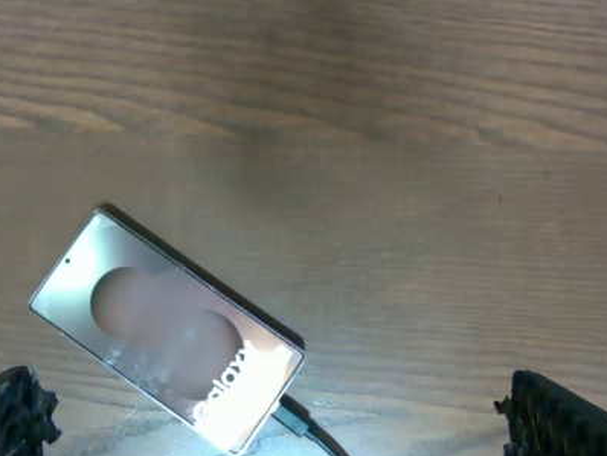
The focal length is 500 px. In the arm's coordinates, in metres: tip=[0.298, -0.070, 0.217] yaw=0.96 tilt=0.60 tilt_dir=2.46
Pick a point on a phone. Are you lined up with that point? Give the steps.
Phone: at (170, 328)
Spot straight below the gripper: (267, 327)
Error right in the picture ≈ -0.061 m
Error up in the picture ≈ -0.002 m
Picture right, in the arm's axes = (cos(yaw), sin(yaw)) = (cos(0.96), sin(0.96)) = (0.574, 0.819)
Picture up, in the arm's axes = (-sin(yaw), cos(yaw)) = (-0.819, 0.574)
Move = error right × picture right + error up × picture up = -0.061 × (0.574, 0.819) + (-0.002) × (-0.819, 0.574) = (-0.033, -0.051) m
Goal = tip + move = (0.298, -0.070) + (-0.033, -0.051) = (0.265, -0.121) m
Distance to move = √((-0.033)² + (-0.051)²) = 0.061 m
Lined up (within 0.02 m)? 0.061 ≥ 0.02, so no
